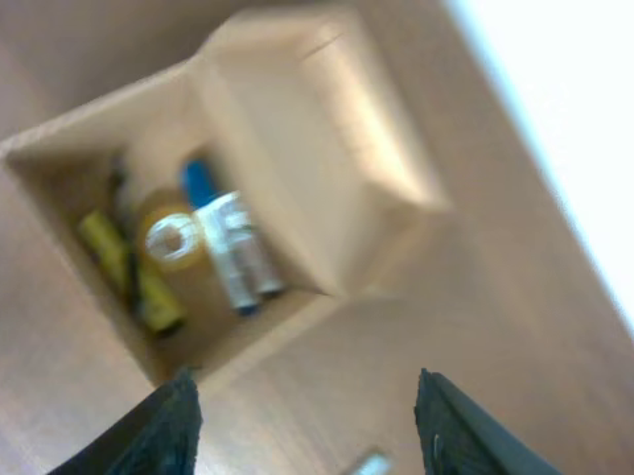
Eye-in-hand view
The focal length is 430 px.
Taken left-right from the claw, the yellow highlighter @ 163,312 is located 4.9 inches to the left.
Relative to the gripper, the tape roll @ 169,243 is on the left.
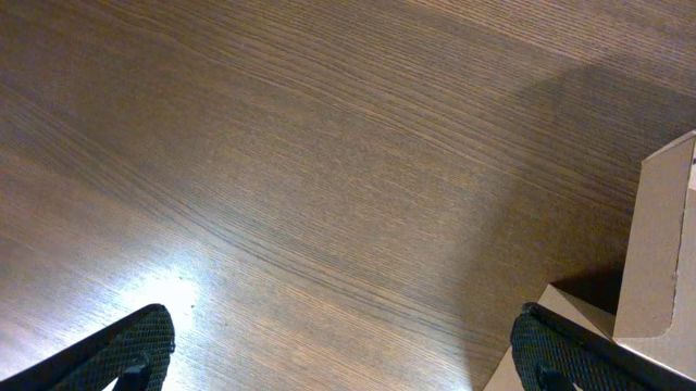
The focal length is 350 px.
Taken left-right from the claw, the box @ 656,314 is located 6.5 inches to the right.
